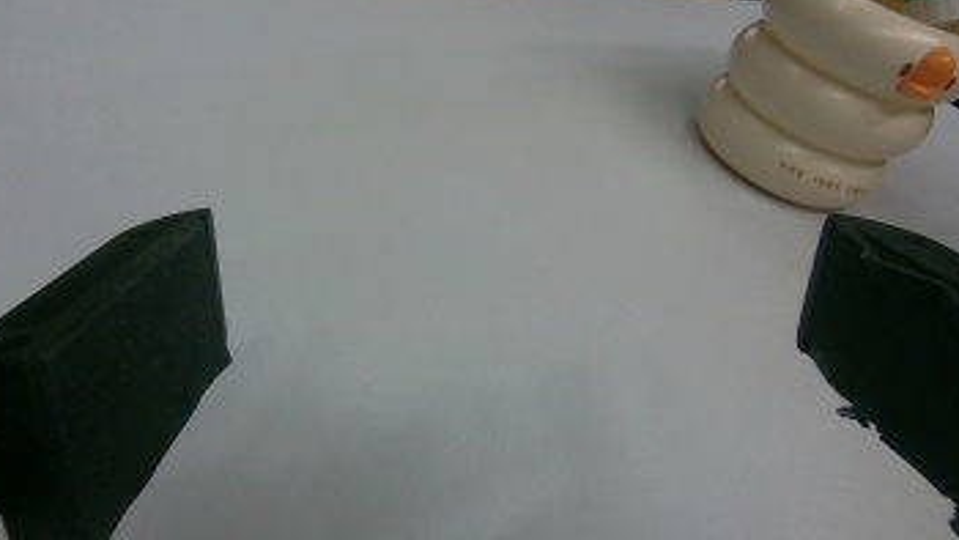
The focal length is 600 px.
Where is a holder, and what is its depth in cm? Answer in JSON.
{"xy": [839, 89], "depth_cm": 27.0}
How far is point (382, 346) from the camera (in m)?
0.175
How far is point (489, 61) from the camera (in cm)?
33.4
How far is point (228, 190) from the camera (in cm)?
20.3
